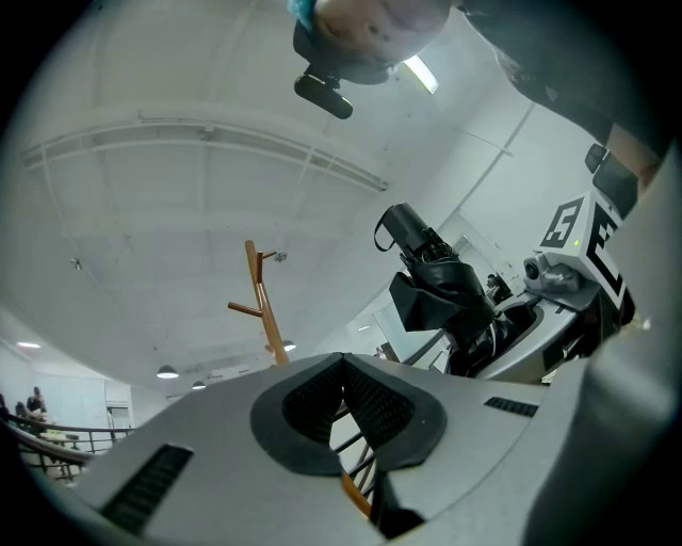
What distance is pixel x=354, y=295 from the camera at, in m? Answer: The depth is 3.447 m.
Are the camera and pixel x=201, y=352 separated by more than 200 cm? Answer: yes
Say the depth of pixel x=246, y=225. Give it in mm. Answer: Around 2268 mm.
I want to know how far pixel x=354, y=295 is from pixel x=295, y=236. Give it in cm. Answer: Looks like 172.4 cm.
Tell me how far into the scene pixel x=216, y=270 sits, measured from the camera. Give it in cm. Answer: 260.6 cm, roughly.
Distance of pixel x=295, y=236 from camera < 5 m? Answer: yes
